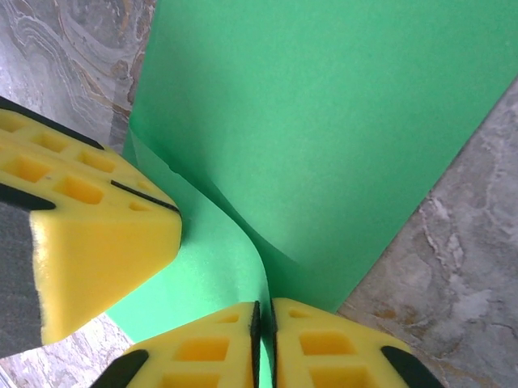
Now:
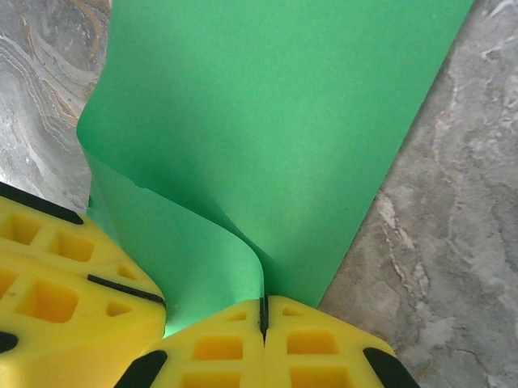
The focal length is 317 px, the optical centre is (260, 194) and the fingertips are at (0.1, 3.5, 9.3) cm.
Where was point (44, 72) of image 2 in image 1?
[74, 52]
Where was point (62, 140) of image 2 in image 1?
[90, 119]
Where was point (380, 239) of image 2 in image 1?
[413, 211]
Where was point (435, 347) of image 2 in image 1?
[468, 322]
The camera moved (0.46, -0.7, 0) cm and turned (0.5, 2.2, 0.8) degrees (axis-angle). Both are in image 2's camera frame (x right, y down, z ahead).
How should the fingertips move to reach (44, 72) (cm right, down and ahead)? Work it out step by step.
Same point in image 1: (74, 52)
Lens distortion: small
Corrected for the turn = (74, 52) rotated by (-0.5, -2.2, -0.8) degrees = (56, 55)
Parallax in y = 55 - 72 = -17 px
Pixels from centre = 55 - 194 = -139 px
Depth = (focal length * move down - pixels from centre * move ahead) / parallax = (317 * (-0.7) - (-139) * 0) / (-17) = (-221.9 - 0) / (-17) = -221.9 / (-17) = 13.1 cm
Right of the camera = (x - centre x) * depth / focal length = (44 - 260) * 13.1 / 317 = -8.9 cm
Down from the camera = (y - centre y) * depth / focal length = (72 - 194) * 13.1 / 317 = -5.0 cm
Offset = (right, down, depth) - fingertips = (-8.9, -5.0, 13.1) - (0.1, 3.5, 9.3) = (-9.0, -8.5, 3.8) cm
If I closed now, would that point be between the fingertips? no
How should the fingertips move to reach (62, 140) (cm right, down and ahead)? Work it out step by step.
Same point in image 1: (90, 119)
Lens distortion: small
Corrected for the turn = (90, 119) rotated by (-0.5, -2.2, -0.8) degrees = (73, 123)
Parallax in y = 123 - 140 = -17 px
Pixels from centre = 123 - 194 = -71 px
Depth = (focal length * move down - pixels from centre * move ahead) / parallax = (317 * (-0.7) - (-71) * 0) / (-17) = (-221.9 - 0) / (-17) = -221.9 / (-17) = 13.1 cm
Right of the camera = (x - centre x) * depth / focal length = (62 - 260) * 13.1 / 317 = -8.2 cm
Down from the camera = (y - centre y) * depth / focal length = (140 - 194) * 13.1 / 317 = -2.2 cm
Offset = (right, down, depth) - fingertips = (-8.2, -2.2, 13.1) - (0.1, 3.5, 9.3) = (-8.3, -5.7, 3.8) cm
If I closed now, would that point be between the fingertips? no
